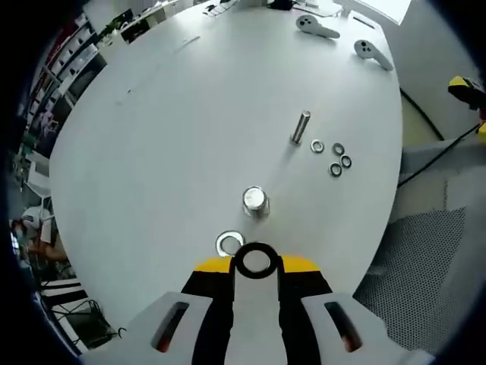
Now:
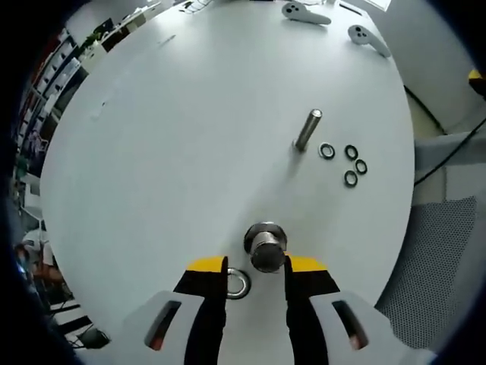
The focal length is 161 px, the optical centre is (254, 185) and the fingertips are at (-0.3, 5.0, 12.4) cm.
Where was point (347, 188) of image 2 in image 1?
[332, 177]
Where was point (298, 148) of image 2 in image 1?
[294, 142]
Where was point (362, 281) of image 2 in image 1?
[342, 273]
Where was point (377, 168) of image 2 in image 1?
[362, 164]
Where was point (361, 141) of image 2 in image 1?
[349, 141]
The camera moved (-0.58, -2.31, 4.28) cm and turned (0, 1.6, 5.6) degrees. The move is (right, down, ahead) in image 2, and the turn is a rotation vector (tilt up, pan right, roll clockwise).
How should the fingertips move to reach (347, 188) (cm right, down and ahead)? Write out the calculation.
In image 1: (332, 177)
Lens distortion: too large to triangulate
Depth ~ 15.7 cm
Right of the camera ~ 10.3 cm
Down from the camera ~ 0.3 cm
From the fingertips = (right, down, depth) - fingertips = (10.3, 0.3, 15.7) - (-0.3, 5.0, 12.4) = (10.6, -4.7, 3.3) cm
Between the fingers? no
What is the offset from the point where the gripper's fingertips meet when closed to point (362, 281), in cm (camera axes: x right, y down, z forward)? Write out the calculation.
In image 1: (342, 273)
Lens distortion: too large to triangulate
Depth ~ 13.4 cm
Right of the camera ~ 12.9 cm
Down from the camera ~ 11.4 cm
From the fingertips = (right, down, depth) - fingertips = (12.9, 11.4, 13.4) - (-0.3, 5.0, 12.4) = (13.2, 6.4, 1.0) cm
Between the fingers? no
